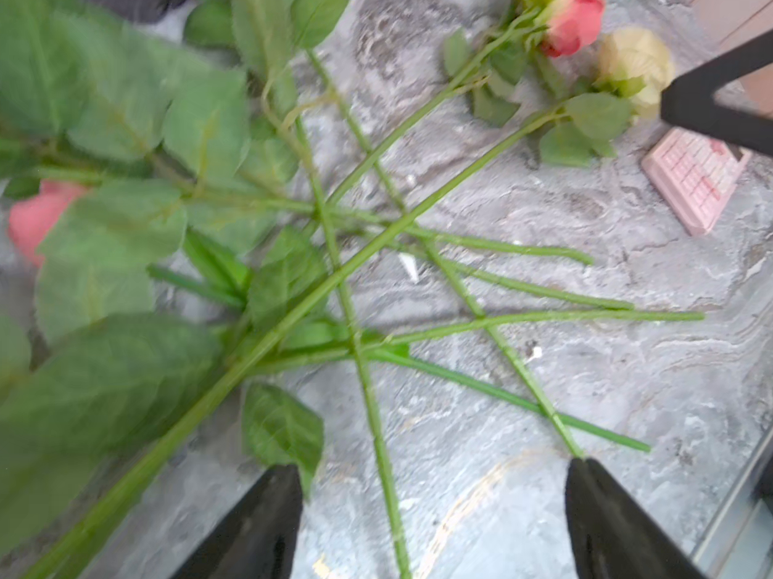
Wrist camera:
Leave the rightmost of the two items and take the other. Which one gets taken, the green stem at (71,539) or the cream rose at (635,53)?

the green stem

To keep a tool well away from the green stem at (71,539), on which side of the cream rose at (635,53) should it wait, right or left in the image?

right

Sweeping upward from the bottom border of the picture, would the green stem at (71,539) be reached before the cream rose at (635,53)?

yes

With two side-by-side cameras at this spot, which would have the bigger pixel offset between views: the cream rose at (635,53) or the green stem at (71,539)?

the green stem

